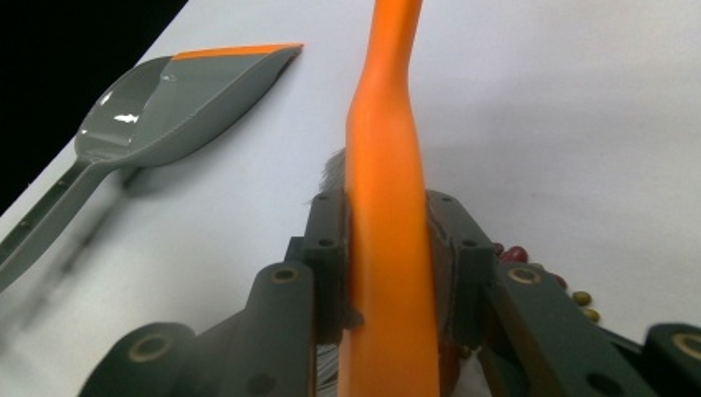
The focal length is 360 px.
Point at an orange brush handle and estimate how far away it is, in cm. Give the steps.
Position in the image: (387, 205)
Edges: (346, 198), (425, 198)
Span in pixels = 425 - 346 = 79 px
Actual span ~ 2.1 cm
Depth = focal length * actual span / span in pixels = 360 * 2.1 / 79 = 9.6 cm
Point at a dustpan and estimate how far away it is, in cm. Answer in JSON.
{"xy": [181, 100], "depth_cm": 31.3}
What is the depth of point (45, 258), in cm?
27.5
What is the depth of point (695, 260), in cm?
10.5
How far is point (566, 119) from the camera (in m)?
0.147
